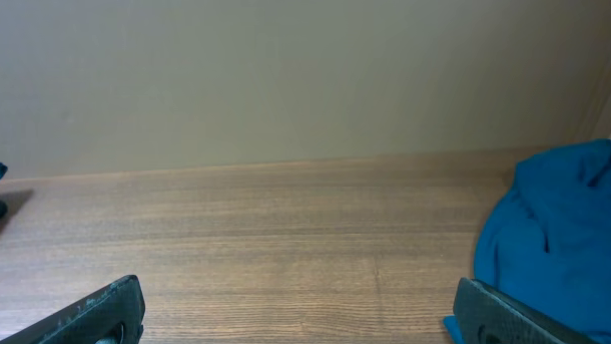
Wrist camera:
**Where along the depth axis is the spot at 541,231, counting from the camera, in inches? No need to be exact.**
13 inches.

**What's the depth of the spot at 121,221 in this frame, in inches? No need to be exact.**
19 inches.

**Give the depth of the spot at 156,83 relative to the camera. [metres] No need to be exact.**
0.56 metres.

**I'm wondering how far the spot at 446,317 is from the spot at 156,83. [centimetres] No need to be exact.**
55 centimetres.

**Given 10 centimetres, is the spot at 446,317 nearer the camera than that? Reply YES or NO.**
NO.

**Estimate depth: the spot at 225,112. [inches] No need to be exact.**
23 inches.

